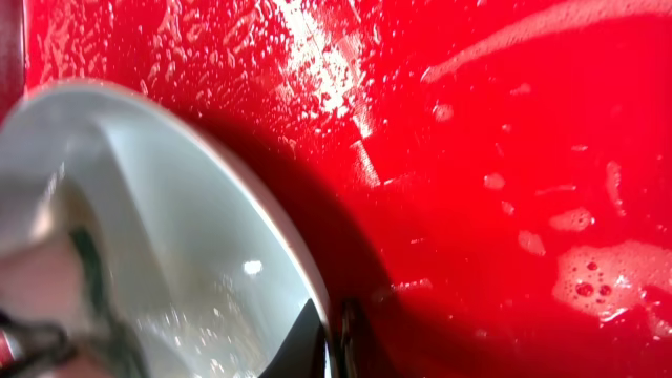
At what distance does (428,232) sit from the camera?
83 mm

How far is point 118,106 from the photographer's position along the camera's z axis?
112 millimetres

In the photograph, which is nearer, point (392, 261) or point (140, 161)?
point (392, 261)

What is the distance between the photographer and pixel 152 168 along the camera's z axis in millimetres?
112

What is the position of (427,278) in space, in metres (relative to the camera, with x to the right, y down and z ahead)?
(0.024, 0.023, 0.085)

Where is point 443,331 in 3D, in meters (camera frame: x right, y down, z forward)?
(0.028, 0.036, 0.086)

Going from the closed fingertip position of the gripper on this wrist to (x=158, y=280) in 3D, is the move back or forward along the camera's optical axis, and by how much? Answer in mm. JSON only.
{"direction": "forward", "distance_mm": 29}

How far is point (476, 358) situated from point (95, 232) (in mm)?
141

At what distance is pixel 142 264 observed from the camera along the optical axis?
12.6cm

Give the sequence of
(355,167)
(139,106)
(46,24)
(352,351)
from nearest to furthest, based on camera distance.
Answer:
(352,351) → (355,167) → (139,106) → (46,24)

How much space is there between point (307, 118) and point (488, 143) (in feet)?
0.15

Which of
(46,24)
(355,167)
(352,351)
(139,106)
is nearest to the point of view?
(352,351)

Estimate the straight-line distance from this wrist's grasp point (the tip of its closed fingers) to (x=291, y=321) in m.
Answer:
0.02

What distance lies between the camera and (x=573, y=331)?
7.3 cm

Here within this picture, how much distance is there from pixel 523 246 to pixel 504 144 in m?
0.02

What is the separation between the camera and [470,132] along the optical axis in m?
0.07

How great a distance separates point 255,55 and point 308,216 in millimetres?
48

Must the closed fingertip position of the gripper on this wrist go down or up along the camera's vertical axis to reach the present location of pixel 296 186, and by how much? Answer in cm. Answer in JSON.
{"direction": "up", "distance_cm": 3.5}

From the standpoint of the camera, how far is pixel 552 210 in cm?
7.1

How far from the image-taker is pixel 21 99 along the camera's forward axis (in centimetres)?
15.1

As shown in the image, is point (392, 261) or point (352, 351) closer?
point (352, 351)

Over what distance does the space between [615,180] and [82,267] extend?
0.561 ft

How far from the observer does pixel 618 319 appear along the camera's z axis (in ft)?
0.23

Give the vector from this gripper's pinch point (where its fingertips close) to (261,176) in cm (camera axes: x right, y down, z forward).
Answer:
(-2.1, -3.8, 0.7)

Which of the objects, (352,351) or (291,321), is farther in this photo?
(291,321)

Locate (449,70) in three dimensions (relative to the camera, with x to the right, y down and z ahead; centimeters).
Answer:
(2.6, -2.6, 7.4)
